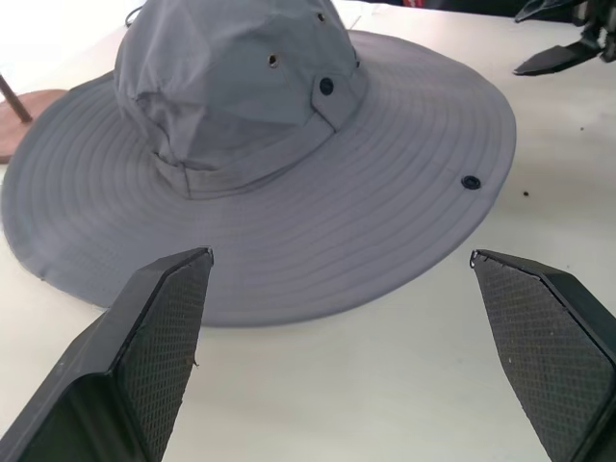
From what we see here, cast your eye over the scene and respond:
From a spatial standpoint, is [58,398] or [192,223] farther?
[192,223]

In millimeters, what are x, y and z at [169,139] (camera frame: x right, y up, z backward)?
(-79, 53, -217)

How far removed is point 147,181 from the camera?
0.23 m

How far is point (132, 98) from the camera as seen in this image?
0.703 ft

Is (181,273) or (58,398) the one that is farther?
(181,273)

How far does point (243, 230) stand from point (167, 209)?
0.05m

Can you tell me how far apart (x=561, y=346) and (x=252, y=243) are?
0.15m

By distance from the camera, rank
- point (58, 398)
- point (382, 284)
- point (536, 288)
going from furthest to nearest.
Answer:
point (382, 284)
point (536, 288)
point (58, 398)

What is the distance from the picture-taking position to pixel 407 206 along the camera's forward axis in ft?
0.63

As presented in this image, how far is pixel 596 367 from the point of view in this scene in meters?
0.06

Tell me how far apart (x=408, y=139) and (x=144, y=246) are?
0.16m

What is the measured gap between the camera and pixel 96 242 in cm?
20.4

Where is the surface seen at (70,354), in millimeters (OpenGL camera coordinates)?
(-39, -20, -62)

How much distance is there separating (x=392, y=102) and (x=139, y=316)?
0.23 meters

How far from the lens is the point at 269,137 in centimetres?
21.3

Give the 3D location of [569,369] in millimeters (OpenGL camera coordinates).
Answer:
(47, -25, -67)

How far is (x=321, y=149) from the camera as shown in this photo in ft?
0.74

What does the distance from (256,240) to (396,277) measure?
0.07 metres

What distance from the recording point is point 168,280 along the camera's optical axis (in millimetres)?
74

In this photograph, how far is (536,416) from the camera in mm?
76

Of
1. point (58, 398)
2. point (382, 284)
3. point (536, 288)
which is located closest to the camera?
point (58, 398)

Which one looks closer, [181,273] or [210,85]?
[181,273]

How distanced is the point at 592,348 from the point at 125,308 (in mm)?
80
